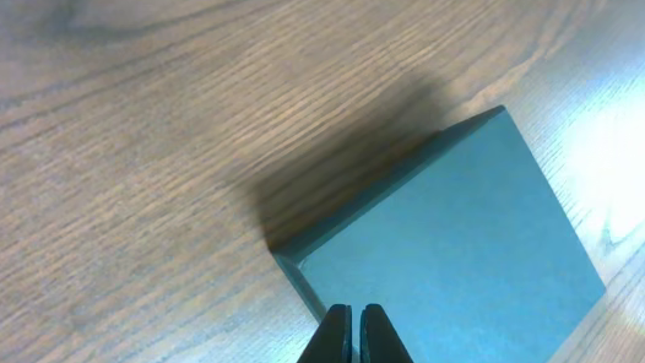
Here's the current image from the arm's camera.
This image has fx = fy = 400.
Guess how far the spot at (155, 93) is from the lens. Measure in metres.
0.311 m.
How far from the spot at (106, 120) is the spot at (211, 218)? Measure in metres.
0.102 m.
distance from camera to the spot at (195, 177)? Measure in metres.
0.312 m.
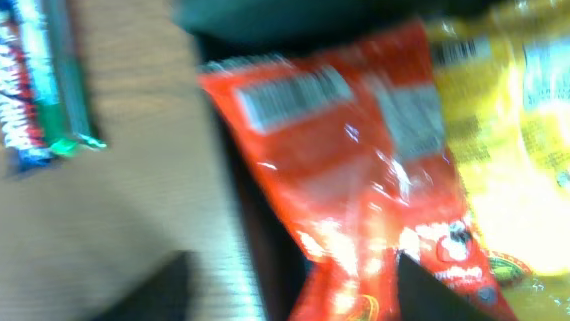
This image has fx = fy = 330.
Guess how far the spot at (170, 218) is from the lens. Measure in metres.
0.238 m.
How far from the spot at (351, 21) is the spot at (93, 231)? Measure in metres.
0.242 m.
distance from camera to the spot at (93, 231)? Measure in metres.
0.255 m.
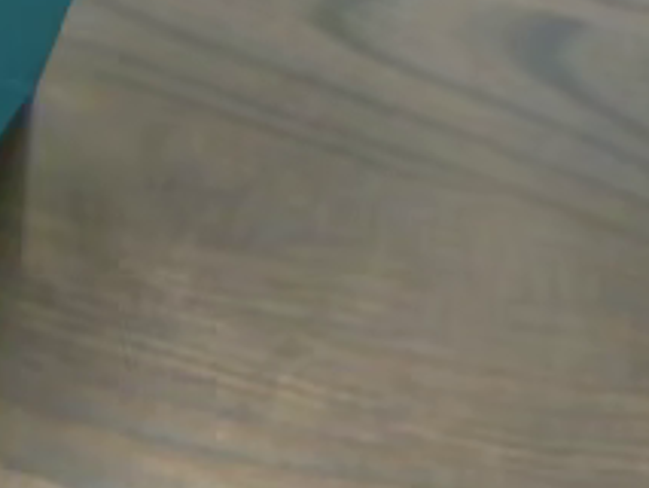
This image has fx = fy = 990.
Guess how far the spot at (47, 245) is from the lens. Measure in metres.
0.415 m.
How far from the spot at (315, 297) is the spot at (406, 175)? Measure in metres.
0.069 m.
distance from camera to the spot at (315, 297)? Measure in metres.
0.419 m.
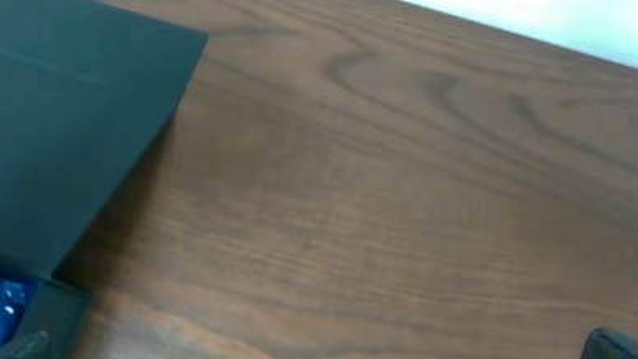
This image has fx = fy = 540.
Guess how far the spot at (38, 199) is from the lens. Measure in metres.
0.359 m.
How far from the spot at (372, 177) is the spot at (38, 199)? Measure in metres.
0.250 m.
distance from camera to the spot at (496, 161)? Measure in metres.
0.458 m.
